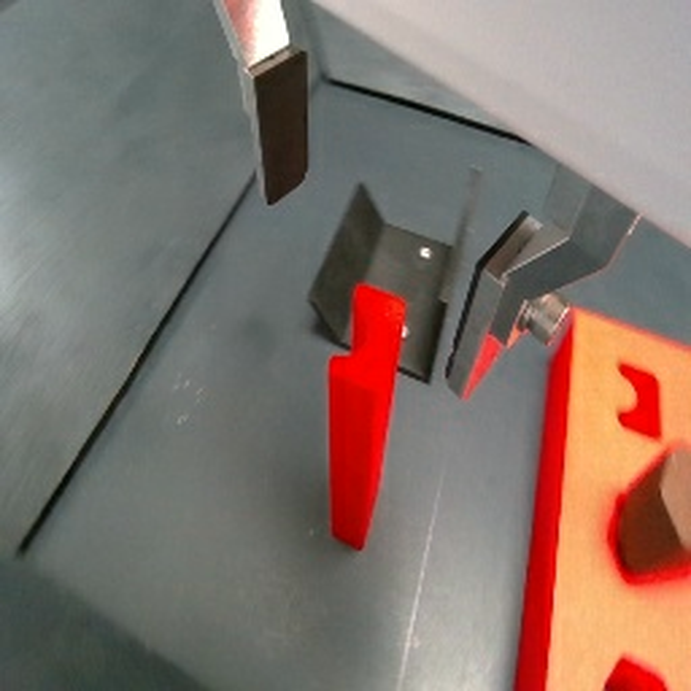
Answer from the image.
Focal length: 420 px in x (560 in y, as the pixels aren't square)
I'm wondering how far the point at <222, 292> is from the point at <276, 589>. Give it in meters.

0.204 m

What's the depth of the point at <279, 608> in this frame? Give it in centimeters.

26.7 cm

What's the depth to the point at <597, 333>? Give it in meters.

0.301 m

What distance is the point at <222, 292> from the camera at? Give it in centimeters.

38.6 cm

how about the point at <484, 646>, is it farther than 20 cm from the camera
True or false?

True

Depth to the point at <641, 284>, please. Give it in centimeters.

39.0 cm

